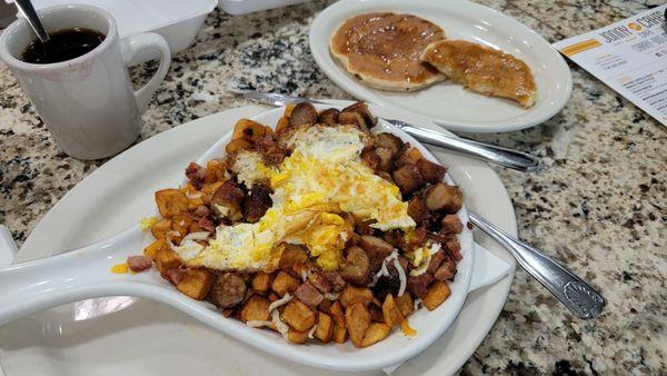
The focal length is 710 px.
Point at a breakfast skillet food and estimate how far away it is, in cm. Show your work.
Position in the image: (311, 229)
Opposite edges: (145, 226), (461, 229)
Span in pixels = sqrt((461 - 145)^2 + (229 - 226)^2) = 316 px
True span ≈ 18.6 cm
Distance = focal length * true span / span in pixels = 710 * 18.6 / 316 = 41.8 cm
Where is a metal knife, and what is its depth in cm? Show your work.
Position in the image: (426, 137)
Opposite edges: (232, 90), (541, 166)
Span in pixels = sqrt((541 - 232)^2 + (166 - 90)^2) = 318 px
True span ≈ 22.5 cm
Distance = focal length * true span / span in pixels = 710 * 22.5 / 318 = 50.2 cm
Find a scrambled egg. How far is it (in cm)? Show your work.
Position in the image: (308, 206)
Opposite edges: (188, 264), (370, 170)
Span in pixels = sqrt((370 - 188)^2 + (264 - 170)^2) = 205 px
True span ≈ 12.1 cm
Distance = focal length * true span / span in pixels = 710 * 12.1 / 205 = 41.9 cm
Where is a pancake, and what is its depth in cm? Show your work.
Position in the image: (387, 50)
Opposite edges: (330, 39), (441, 75)
Span in pixels = sqrt((441 - 330)^2 + (75 - 39)^2) = 117 px
True span ≈ 10.1 cm
Distance = focal length * true span / span in pixels = 710 * 10.1 / 117 = 61.3 cm
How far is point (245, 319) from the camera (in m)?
0.395
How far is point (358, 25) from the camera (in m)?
0.639
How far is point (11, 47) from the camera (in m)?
0.447
